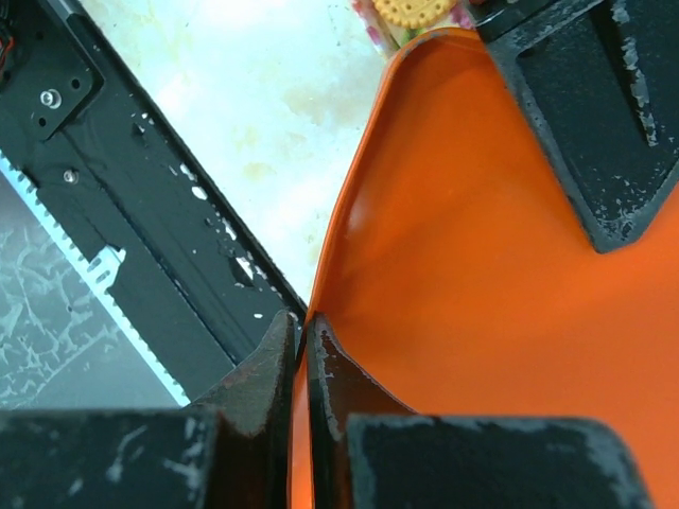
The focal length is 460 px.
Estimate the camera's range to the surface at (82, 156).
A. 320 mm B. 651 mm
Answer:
A
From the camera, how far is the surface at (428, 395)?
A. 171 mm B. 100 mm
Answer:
A
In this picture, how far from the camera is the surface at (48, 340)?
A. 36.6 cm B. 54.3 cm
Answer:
A
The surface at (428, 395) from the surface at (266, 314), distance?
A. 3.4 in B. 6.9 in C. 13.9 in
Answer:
B
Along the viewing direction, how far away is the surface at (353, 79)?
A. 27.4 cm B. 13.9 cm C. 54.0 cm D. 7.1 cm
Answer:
A
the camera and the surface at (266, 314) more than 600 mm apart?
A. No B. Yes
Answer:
A
